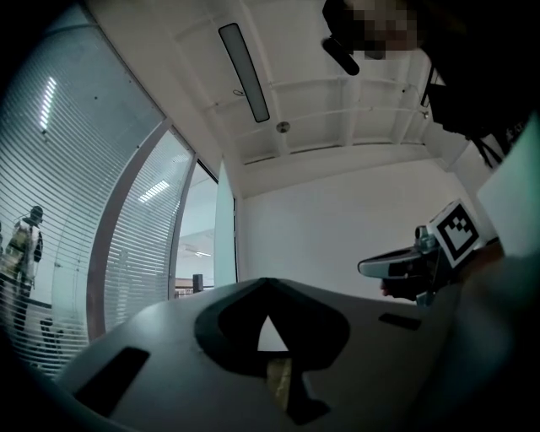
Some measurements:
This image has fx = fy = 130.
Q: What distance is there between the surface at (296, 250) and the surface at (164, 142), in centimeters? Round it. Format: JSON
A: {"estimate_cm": 190}
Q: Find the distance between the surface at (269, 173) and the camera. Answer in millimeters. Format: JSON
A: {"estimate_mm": 2621}
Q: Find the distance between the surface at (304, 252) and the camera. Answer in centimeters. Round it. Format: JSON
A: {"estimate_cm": 169}
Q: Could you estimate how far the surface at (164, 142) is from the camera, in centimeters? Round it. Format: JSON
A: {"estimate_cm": 77}
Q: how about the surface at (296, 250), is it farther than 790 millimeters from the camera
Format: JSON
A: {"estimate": true}
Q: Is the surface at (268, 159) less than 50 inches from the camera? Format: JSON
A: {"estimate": false}
